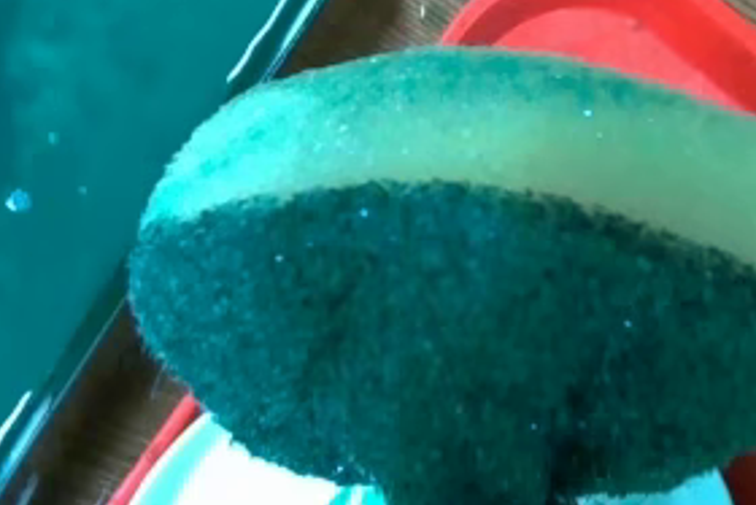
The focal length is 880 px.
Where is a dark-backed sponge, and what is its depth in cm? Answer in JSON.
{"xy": [481, 260], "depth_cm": 6.5}
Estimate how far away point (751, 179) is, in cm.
7.4
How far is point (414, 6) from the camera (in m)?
0.236
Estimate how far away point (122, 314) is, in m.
0.237
